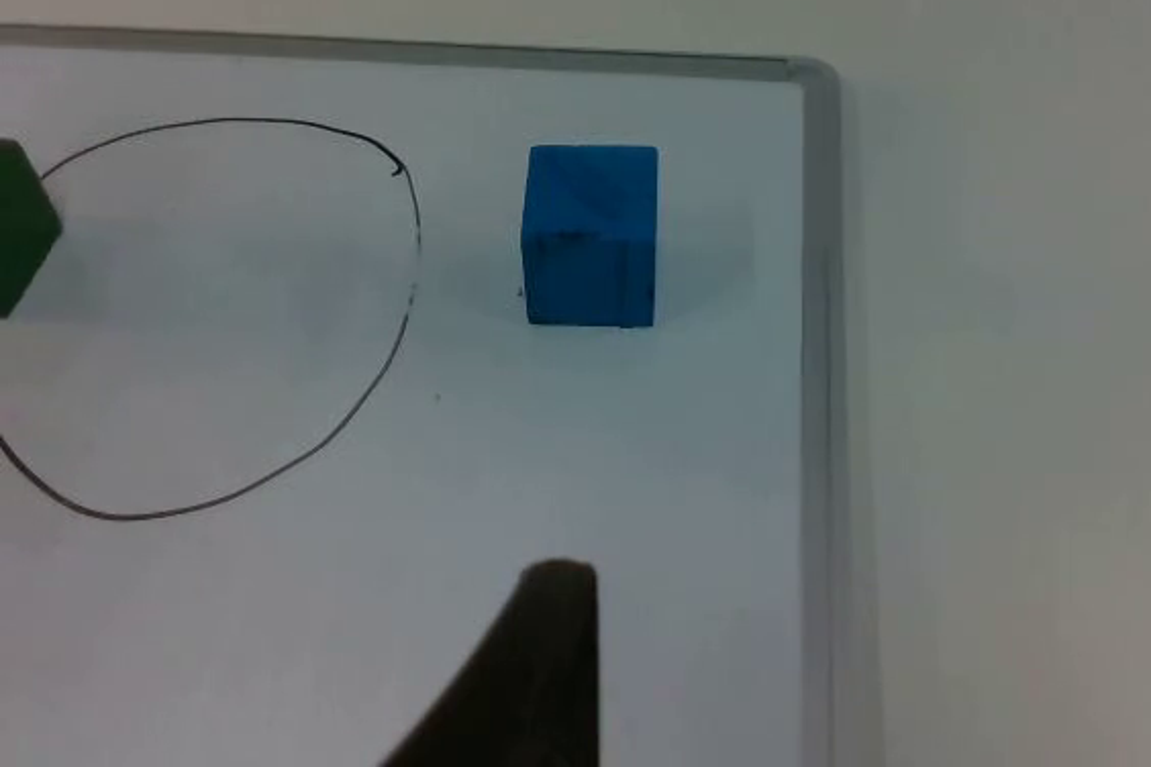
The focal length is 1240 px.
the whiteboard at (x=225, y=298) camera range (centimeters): 48.6
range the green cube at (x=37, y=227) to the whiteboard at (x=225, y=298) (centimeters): 7.9
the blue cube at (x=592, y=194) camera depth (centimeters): 45.0
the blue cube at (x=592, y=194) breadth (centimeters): 4.8
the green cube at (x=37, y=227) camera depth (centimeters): 48.9
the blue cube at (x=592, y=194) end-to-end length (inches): 2.6
